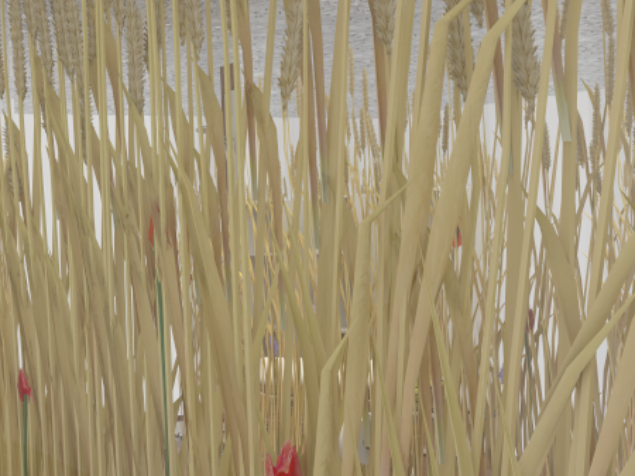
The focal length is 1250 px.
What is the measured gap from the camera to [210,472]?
1.07 metres

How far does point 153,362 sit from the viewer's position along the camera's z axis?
1186 mm

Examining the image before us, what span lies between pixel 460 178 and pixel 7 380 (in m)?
1.08

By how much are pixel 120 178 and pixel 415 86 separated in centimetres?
54

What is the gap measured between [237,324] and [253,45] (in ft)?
0.73

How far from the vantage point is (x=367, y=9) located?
0.83m

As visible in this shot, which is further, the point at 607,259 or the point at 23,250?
the point at 23,250

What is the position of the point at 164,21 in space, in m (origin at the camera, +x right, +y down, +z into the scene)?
(-0.14, -0.20, 1.14)

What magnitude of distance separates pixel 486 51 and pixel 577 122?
0.29 ft

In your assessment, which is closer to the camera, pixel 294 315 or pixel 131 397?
pixel 294 315

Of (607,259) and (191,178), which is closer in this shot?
(607,259)

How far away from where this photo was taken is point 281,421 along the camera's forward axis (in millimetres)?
951

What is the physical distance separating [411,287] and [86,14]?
0.68 meters

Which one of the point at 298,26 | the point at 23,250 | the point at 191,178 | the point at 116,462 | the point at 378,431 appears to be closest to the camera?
the point at 378,431

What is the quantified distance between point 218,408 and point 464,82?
1.42 ft

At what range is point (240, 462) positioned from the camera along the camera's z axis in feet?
3.34

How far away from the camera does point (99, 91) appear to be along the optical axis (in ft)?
4.26

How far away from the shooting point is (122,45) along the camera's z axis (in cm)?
124

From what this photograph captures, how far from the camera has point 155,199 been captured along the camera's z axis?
1168 millimetres

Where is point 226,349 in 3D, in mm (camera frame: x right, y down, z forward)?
(-76, 93, 1036)

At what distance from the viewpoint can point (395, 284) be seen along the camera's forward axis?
0.80 metres

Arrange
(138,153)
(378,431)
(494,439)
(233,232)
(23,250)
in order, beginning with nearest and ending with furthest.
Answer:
1. (494,439)
2. (378,431)
3. (233,232)
4. (138,153)
5. (23,250)

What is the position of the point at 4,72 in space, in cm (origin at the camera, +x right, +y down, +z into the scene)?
(-41, -22, 163)
